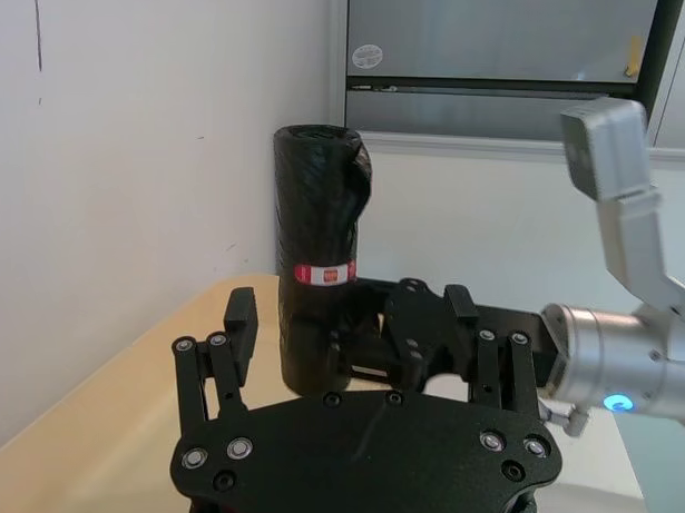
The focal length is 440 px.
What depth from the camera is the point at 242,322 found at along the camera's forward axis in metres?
0.168

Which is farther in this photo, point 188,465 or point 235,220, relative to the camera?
point 235,220

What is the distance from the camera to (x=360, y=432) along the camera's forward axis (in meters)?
0.113

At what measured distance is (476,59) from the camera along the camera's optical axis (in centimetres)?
118.4

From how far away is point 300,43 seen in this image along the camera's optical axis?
875 mm

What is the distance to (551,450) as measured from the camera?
0.108m

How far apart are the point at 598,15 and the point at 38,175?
1.293m

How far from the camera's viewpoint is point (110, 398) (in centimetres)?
40.7

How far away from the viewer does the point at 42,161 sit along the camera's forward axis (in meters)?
0.350

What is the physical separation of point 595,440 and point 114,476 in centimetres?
48.1

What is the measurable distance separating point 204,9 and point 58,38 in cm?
24.2

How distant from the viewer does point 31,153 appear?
33.9 centimetres

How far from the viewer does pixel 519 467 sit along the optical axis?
0.105 meters

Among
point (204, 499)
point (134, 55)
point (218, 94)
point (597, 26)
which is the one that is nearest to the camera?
point (204, 499)

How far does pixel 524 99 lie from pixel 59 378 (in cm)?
122.0

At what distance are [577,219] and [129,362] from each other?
75.4 centimetres

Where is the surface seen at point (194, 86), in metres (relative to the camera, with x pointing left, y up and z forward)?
(0.186, 0.214, 0.550)

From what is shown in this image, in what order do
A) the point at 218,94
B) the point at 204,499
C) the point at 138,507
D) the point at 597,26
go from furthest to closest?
the point at 597,26
the point at 218,94
the point at 138,507
the point at 204,499

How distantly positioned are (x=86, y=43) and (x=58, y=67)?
0.040 metres

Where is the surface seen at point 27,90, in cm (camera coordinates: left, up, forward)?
(23.8, 12.5, 33.0)

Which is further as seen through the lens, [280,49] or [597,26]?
[597,26]

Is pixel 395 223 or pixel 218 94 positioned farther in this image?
pixel 395 223

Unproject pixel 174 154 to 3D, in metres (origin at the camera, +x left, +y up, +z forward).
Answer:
(0.202, 0.123, 0.526)
